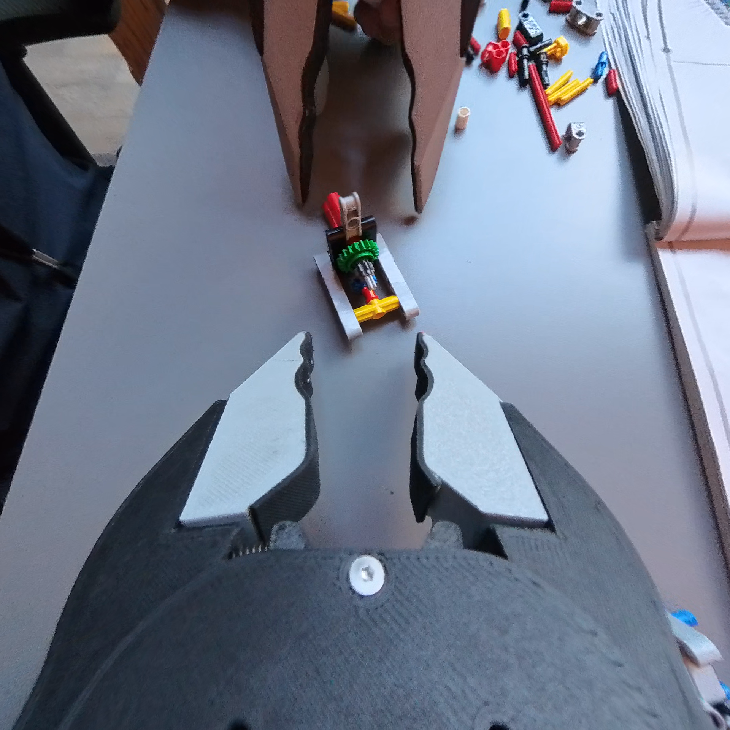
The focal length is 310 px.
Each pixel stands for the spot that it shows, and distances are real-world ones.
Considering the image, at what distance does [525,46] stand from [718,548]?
0.951 ft

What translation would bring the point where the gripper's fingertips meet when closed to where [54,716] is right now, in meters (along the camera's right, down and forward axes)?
(-0.039, 0.059, -0.113)

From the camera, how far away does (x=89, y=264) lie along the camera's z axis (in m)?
0.192

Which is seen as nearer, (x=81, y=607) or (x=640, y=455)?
(x=81, y=607)

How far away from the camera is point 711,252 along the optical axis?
15.7 centimetres

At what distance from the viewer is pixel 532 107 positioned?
7.56 inches

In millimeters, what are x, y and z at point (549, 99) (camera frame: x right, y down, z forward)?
(112, -162, 187)

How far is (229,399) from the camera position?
0.093 meters

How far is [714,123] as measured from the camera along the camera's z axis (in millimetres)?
163

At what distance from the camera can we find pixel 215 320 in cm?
17.7

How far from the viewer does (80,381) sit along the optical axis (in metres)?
0.175

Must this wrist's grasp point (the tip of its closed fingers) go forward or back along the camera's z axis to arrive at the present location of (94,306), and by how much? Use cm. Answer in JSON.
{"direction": "forward", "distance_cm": 3.3}

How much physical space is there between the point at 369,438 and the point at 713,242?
0.205 metres

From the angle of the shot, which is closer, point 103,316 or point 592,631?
point 592,631

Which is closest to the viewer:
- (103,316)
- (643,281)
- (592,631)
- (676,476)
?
(592,631)

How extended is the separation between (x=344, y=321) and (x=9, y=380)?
23.2 cm

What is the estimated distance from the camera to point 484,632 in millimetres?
44

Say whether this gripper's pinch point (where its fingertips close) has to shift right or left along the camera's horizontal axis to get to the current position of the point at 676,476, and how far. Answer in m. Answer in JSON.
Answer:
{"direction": "right", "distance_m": 0.142}

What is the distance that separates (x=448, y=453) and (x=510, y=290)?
124 millimetres

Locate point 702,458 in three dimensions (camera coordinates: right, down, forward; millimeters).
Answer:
(154, 43, 140)

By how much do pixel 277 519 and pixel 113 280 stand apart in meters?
0.202

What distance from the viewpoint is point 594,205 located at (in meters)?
0.173

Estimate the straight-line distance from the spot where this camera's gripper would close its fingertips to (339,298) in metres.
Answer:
0.027

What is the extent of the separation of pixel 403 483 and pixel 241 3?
0.363 m

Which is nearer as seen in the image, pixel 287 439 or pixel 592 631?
pixel 592 631

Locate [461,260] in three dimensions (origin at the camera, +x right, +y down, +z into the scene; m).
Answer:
(0.054, -0.059, 0.173)

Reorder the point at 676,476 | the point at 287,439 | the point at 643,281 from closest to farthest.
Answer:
the point at 287,439 → the point at 676,476 → the point at 643,281
